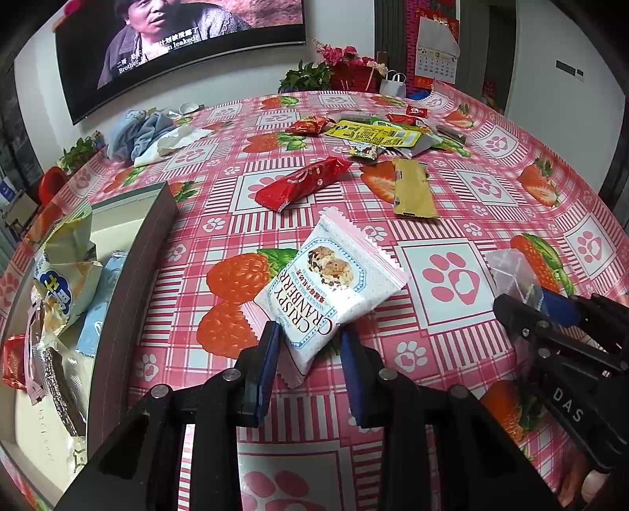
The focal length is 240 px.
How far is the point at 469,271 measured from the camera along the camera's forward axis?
14.9 cm

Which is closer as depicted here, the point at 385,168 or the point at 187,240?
the point at 187,240

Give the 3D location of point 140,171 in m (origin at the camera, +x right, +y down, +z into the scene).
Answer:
(-0.264, -0.151, 0.288)

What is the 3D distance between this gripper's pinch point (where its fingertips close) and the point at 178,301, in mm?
89

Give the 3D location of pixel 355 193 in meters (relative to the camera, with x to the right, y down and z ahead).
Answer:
(0.042, -0.068, 0.208)

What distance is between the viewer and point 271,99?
45.4 cm

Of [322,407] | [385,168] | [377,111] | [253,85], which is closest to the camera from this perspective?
[322,407]

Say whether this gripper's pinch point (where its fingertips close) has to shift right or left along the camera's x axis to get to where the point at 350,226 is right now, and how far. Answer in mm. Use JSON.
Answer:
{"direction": "right", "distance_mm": 21}

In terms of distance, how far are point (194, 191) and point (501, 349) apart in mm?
302

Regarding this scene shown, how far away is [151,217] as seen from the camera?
0.156 m

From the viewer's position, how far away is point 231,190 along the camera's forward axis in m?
0.222

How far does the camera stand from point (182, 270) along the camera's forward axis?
0.161 metres

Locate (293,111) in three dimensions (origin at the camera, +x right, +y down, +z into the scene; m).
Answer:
(-0.030, -0.300, 0.392)

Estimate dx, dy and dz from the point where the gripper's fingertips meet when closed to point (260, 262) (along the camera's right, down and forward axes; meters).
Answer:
(-0.033, -0.039, 0.032)

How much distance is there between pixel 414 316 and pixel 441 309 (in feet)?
0.066

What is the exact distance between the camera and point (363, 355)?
0.088m

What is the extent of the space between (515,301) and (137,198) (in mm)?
324

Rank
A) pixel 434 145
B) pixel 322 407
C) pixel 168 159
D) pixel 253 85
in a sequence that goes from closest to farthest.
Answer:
1. pixel 322 407
2. pixel 434 145
3. pixel 168 159
4. pixel 253 85

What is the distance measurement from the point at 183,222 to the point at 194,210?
0.67 inches

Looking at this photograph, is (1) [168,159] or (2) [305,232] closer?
(2) [305,232]

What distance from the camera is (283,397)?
0.108 metres

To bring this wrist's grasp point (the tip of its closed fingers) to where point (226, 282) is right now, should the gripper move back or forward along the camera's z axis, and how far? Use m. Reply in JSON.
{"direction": "forward", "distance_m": 0.022}

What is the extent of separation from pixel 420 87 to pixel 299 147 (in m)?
1.643

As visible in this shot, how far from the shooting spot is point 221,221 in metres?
0.192

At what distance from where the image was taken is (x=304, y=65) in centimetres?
107.3

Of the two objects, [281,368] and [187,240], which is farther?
[187,240]

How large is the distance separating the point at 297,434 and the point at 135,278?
0.139 meters
